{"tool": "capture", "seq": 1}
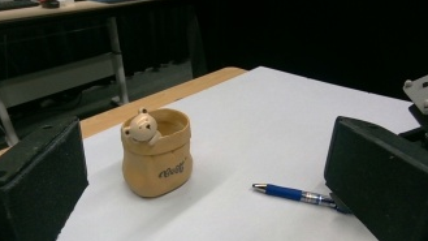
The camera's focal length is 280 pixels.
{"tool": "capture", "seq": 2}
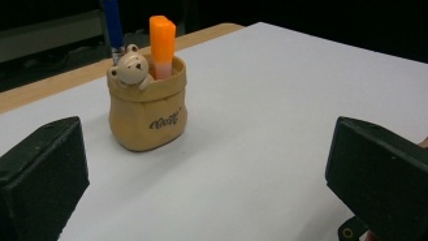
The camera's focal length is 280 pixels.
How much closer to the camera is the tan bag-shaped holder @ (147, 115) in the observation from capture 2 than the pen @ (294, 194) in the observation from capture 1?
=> 4.3 centimetres
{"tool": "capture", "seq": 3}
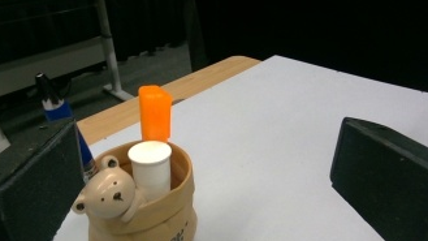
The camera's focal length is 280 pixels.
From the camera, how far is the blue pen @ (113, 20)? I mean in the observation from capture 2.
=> roughly 22.9 centimetres
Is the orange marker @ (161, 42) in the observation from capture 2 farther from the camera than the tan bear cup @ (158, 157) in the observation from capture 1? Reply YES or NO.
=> NO
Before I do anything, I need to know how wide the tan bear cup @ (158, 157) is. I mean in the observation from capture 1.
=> roughly 7.5 centimetres
